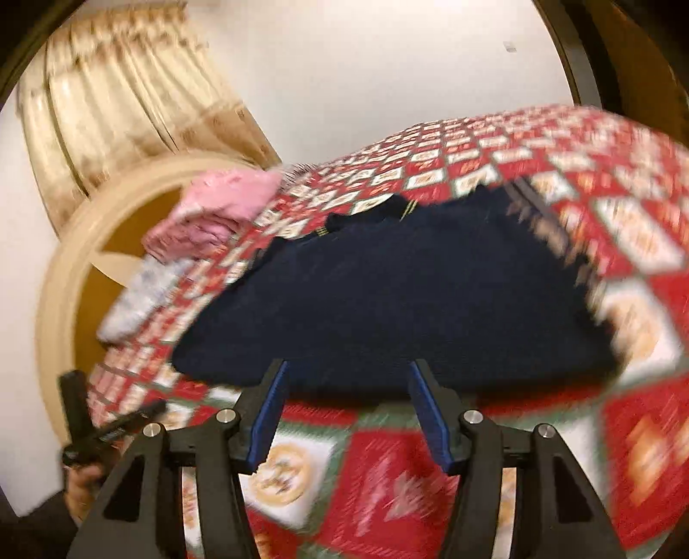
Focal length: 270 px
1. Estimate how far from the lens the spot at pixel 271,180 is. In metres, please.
Close to 1.114 m.
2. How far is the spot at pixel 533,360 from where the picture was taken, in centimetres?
That's 13.1 cm.
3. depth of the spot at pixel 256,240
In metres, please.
It's 0.632 m away.
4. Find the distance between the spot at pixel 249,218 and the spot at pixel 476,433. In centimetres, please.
Approximately 91.1 cm.
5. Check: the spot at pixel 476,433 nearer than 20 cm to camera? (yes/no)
yes
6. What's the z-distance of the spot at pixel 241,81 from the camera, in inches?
Maybe 54.8 in.
